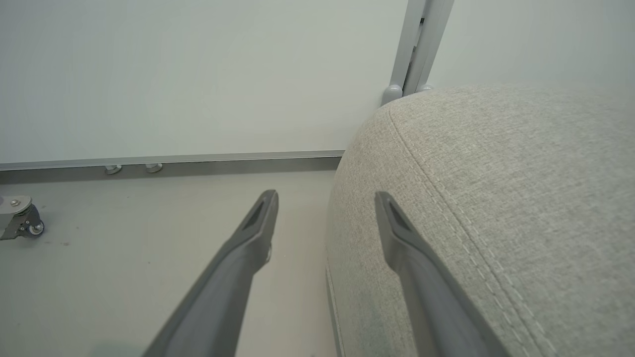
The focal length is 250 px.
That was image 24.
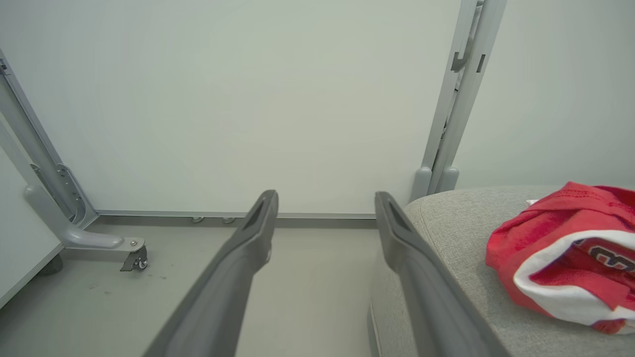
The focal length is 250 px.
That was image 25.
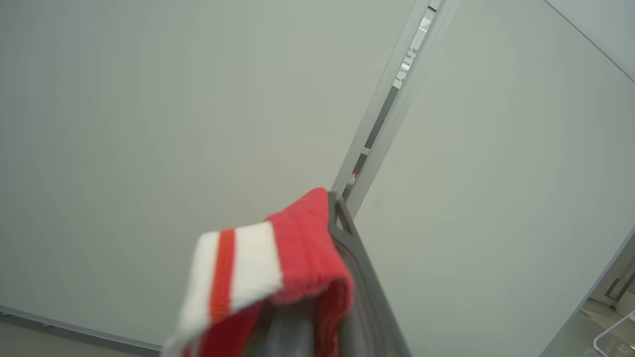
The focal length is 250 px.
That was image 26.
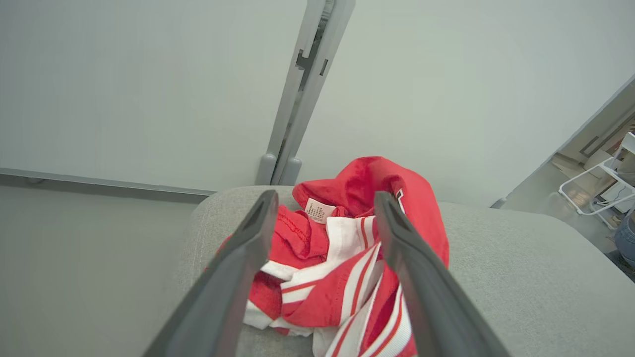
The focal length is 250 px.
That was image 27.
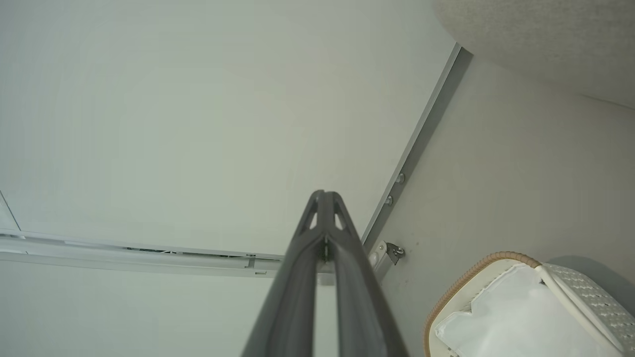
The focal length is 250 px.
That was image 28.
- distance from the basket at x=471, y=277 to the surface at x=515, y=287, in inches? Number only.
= 2.7
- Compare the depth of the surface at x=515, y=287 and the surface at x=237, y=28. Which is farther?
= surface at x=237, y=28
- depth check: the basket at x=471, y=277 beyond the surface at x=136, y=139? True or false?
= False.
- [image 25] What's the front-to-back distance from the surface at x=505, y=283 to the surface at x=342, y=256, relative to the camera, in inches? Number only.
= 18.8
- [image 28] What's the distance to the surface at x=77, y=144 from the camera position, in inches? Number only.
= 24.1
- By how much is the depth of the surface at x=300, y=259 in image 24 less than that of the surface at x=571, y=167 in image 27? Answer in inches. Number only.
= 86.8
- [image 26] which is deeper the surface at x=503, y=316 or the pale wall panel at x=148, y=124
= surface at x=503, y=316
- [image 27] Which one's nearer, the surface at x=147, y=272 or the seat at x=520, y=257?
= seat at x=520, y=257
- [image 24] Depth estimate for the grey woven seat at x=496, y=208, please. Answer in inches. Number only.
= 4.7
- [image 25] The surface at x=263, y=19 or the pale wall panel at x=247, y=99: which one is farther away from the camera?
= pale wall panel at x=247, y=99
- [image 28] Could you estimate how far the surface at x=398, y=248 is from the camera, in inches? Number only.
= 31.2
